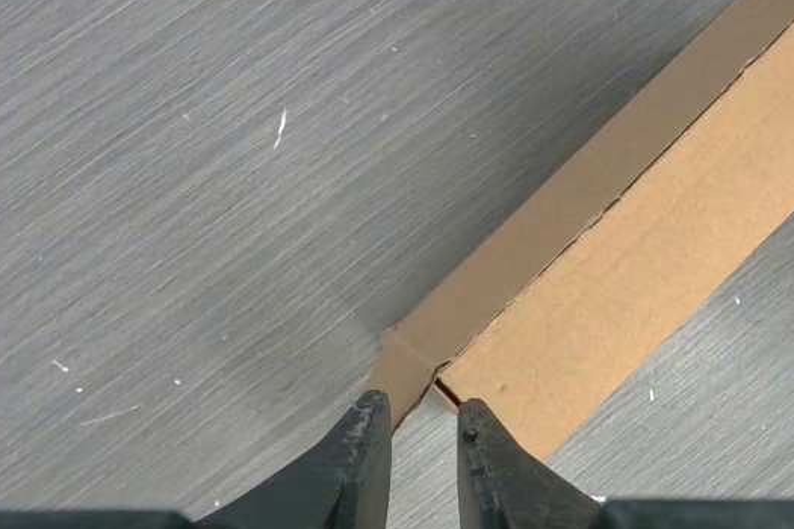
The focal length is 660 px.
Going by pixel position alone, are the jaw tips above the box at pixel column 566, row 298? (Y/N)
N.

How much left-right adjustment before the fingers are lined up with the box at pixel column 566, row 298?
4.5 cm to the right.

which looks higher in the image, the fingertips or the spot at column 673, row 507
The fingertips.

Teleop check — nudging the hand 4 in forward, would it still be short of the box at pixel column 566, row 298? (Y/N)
N.

